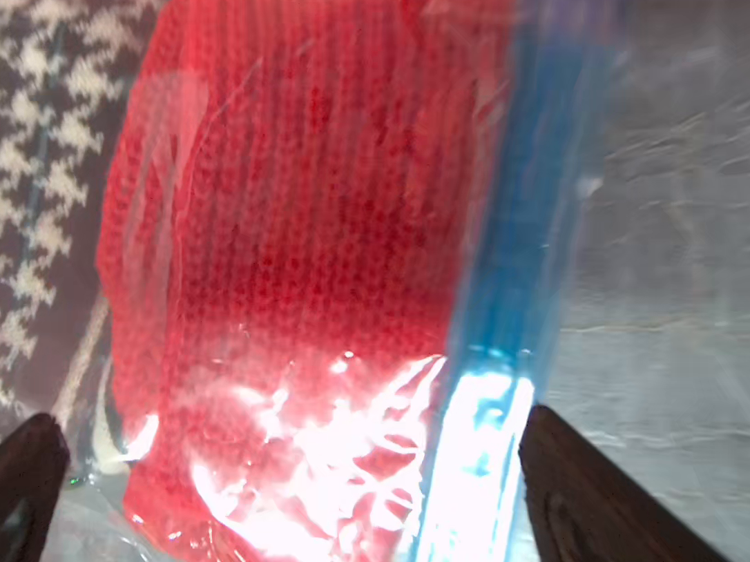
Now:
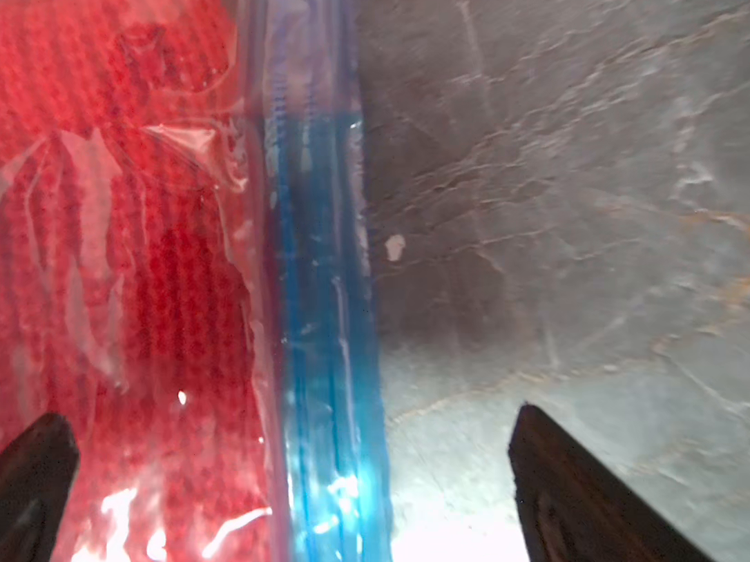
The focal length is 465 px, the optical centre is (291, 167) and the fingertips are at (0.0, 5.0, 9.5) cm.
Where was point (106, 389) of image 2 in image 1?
[337, 225]
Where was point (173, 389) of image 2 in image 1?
[385, 246]
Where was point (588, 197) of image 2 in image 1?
out of view
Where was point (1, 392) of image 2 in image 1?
[252, 198]
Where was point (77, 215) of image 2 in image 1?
[348, 79]
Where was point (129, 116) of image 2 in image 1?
[407, 10]
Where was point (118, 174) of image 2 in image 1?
[386, 54]
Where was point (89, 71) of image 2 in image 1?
out of view
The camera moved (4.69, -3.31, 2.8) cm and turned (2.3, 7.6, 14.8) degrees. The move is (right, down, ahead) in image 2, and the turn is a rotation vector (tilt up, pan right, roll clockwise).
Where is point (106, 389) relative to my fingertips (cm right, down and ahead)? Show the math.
Same point in image 1: (337, 225)
Lens distortion: small
Without the rotation = (337, 225) rotated by (-2.3, -7.6, -14.8) degrees = (292, 238)
Shift in x = 292 - 106 = 186 px
Pixels from centre = 292 - 291 = 1 px
Depth = (focal length * move right - pixels from centre * move ahead) / shift = (465 * 4.69 - 1 * 2.8) / 186 = (2180.85 - 2.8) / 186 = 2178.05 / 186 = 11.7 cm
Right of the camera ~ -4.7 cm
Down from the camera ~ 5.2 cm
From the fingertips = (right, down, depth) - fingertips = (-4.7, 5.2, 11.7) - (0.0, 5.0, 9.5) = (-4.7, 0.2, 2.2) cm
Is that point where the fingertips would close? no
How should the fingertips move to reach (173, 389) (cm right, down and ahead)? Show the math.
Same point in image 1: (385, 246)
Lens distortion: small
Without the rotation = (385, 246) rotated by (-2.3, -7.6, -14.8) degrees = (342, 245)
Shift in x = 342 - 173 = 169 px
Pixels from centre = 342 - 291 = 51 px
Depth = (focal length * move right - pixels from centre * move ahead) / shift = (465 * 4.69 - 51 * 2.8) / 169 = (2180.85 - 142.8) / 169 = 2038.05 / 169 = 12.1 cm
Right of the camera ~ -3.1 cm
Down from the camera ~ 5.4 cm
From the fingertips = (right, down, depth) - fingertips = (-3.1, 5.4, 12.1) - (0.0, 5.0, 9.5) = (-3.1, 0.4, 2.6) cm
Is that point where the fingertips would close? no
